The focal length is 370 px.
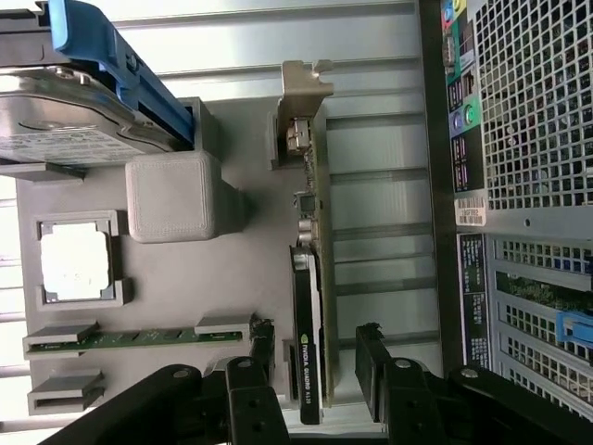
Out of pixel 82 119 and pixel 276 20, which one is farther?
pixel 276 20

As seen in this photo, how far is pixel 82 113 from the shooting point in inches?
5.24

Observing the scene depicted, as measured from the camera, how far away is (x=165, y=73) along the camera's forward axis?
258mm

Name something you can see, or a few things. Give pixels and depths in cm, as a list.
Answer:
- blue rail [111, 55]: 11.0 cm
- grey parts tray [241, 240]: 25.7 cm
- gpu [311, 306]: 18.1 cm

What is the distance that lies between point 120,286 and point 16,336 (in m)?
0.097

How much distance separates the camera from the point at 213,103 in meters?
0.256

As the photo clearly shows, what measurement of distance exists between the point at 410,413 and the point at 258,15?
0.266 metres

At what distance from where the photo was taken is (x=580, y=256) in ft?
0.484

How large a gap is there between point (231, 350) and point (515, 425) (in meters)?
0.200

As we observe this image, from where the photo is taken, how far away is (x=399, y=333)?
263 millimetres

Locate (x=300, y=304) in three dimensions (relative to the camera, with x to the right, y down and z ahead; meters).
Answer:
(0.003, 0.038, 0.181)

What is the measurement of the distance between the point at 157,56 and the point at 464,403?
27.5 centimetres

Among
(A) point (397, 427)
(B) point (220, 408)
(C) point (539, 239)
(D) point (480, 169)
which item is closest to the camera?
(A) point (397, 427)

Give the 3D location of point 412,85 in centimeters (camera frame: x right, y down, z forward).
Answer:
(8.3, -10.1, 25.8)

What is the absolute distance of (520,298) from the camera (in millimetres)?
214

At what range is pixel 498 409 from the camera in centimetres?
8.6

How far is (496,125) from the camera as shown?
0.192m

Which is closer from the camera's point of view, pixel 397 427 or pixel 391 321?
pixel 397 427
